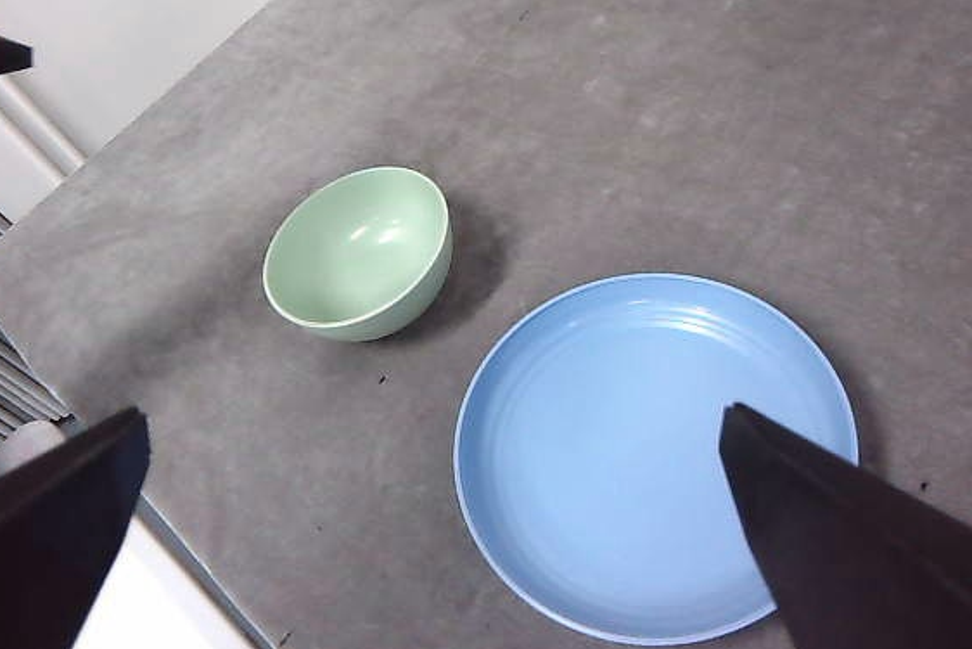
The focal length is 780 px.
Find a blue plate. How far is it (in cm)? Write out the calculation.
Location: (595, 497)
Edges: (553, 618), (737, 289)
Size in the image = √((737 − 553)² + (618 − 289)²) = 377 px
True size ≈ 19.8 cm
Distance = focal length × true size ÷ size in the image = 780 × 19.8 ÷ 377 = 41.0 cm
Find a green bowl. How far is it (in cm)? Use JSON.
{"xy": [357, 262], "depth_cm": 58.3}
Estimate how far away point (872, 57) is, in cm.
53.1
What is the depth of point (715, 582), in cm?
36.5
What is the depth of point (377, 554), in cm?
43.3
